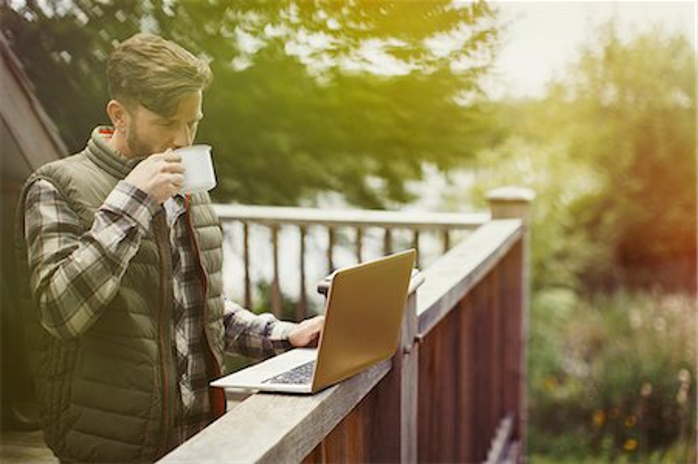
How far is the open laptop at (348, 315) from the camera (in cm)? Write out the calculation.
Edge pixels: (255, 391), (413, 249)
Actual size ≈ 29.0 cm
Apparent size = sqrt((413 - 255)^2 + (391 - 249)^2) = 212 px
Focal length ≈ 1190 px
Distance from the camera = focal length * actual size / apparent size = 1190 * 29.0 / 212 = 162.8 cm
